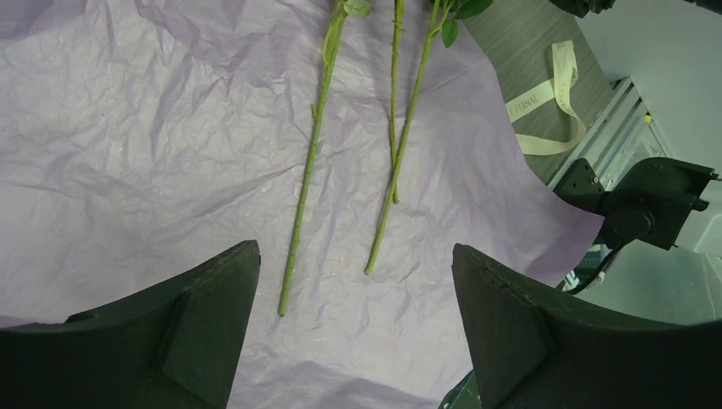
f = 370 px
**Question:** If you measured straight from the spot at pixel [157, 301] to the spot at pixel [315, 196] with a ruler, what would you get?
[a] 82 millimeters
[b] 252 millimeters
[c] 144 millimeters
[d] 439 millimeters
**Answer:** [b] 252 millimeters

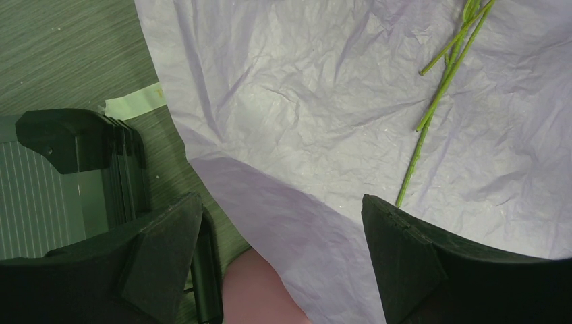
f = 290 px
**Question:** If you measured straight from the spot at pixel [224, 75] to the spot at pixel [266, 128] with a ruler, what would you get?
[a] 16 millimeters
[b] 144 millimeters
[c] 69 millimeters
[d] 33 millimeters
**Answer:** [c] 69 millimeters

